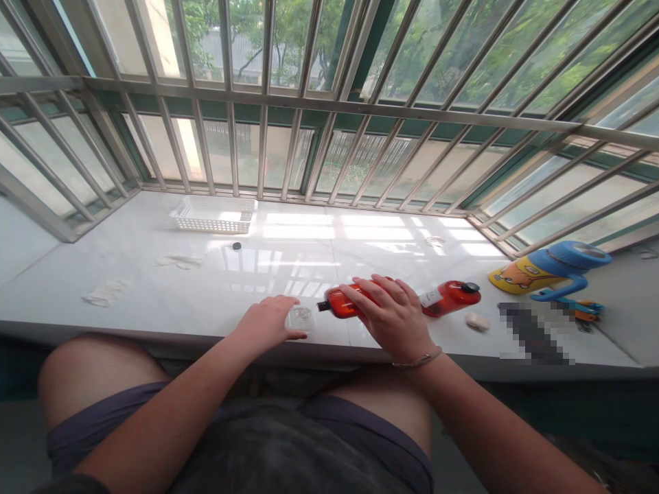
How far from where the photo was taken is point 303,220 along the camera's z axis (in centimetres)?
79.2

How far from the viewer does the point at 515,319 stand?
0.652 meters

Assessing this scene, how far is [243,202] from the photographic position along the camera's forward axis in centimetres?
71.4

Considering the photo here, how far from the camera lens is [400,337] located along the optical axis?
35.2 cm

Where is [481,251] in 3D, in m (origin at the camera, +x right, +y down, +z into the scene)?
(0.530, 0.019, 0.939)

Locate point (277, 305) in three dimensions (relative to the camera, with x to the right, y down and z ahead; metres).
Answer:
(-0.098, 0.144, 0.386)

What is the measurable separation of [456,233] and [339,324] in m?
0.706

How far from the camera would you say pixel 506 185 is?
971 mm

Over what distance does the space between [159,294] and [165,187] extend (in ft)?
2.018

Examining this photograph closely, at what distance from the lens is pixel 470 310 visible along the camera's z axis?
65.0 cm

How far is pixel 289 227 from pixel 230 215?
0.229 m

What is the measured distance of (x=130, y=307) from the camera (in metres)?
0.389

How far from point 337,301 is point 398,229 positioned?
22.83 inches

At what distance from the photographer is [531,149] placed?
0.870 metres

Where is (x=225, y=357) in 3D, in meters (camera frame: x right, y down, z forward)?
(-0.153, 0.218, 0.291)

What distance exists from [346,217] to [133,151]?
88.0 centimetres

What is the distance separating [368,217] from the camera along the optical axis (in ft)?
2.958

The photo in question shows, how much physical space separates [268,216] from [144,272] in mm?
462
